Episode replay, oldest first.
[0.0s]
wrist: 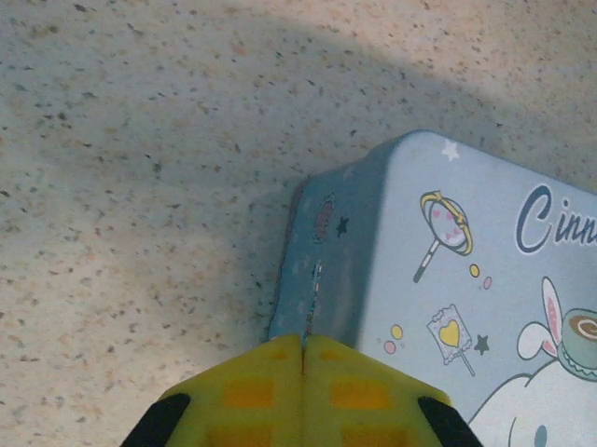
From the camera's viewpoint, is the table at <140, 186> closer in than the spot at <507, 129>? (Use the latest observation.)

yes

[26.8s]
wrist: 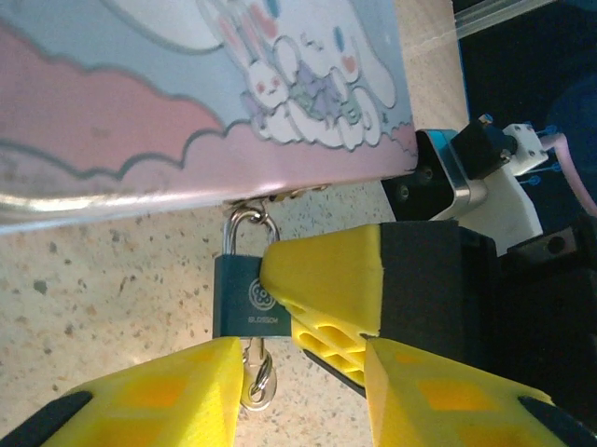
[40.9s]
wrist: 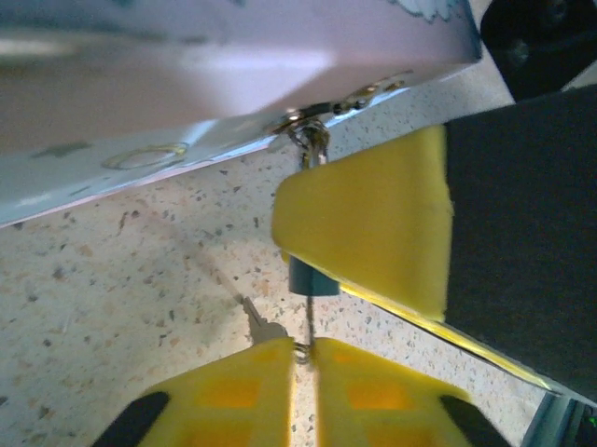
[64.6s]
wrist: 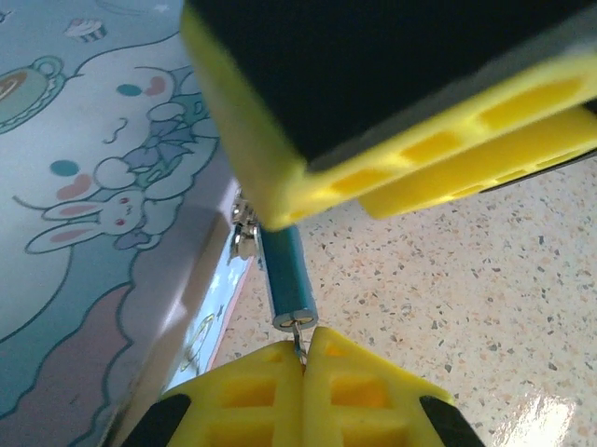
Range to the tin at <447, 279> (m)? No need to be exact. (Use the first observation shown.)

around 0.11 meters

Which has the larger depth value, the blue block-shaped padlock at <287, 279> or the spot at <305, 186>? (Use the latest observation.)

the blue block-shaped padlock at <287, 279>

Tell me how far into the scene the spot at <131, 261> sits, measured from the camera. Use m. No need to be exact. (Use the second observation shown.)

around 0.13 meters

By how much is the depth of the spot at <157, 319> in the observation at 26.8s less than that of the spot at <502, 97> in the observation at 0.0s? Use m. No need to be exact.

0.08 meters

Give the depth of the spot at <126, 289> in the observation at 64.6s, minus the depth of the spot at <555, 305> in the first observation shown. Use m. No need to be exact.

-0.04 meters

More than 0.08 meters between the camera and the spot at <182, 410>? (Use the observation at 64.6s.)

no

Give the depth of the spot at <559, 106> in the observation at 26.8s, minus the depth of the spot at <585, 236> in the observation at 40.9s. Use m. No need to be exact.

0.66 meters

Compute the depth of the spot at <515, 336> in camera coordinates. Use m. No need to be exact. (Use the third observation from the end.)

around 0.13 meters

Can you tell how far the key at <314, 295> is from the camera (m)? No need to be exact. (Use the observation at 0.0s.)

around 0.12 meters

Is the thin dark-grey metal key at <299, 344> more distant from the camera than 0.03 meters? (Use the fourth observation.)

yes

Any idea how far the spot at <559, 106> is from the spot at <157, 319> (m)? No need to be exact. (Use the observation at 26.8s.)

around 0.87 meters

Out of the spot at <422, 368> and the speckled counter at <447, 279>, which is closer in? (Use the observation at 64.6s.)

the spot at <422, 368>

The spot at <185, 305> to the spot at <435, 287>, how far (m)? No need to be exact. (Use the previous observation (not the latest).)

around 0.07 meters

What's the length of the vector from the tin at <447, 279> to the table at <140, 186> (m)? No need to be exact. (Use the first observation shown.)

around 0.12 meters

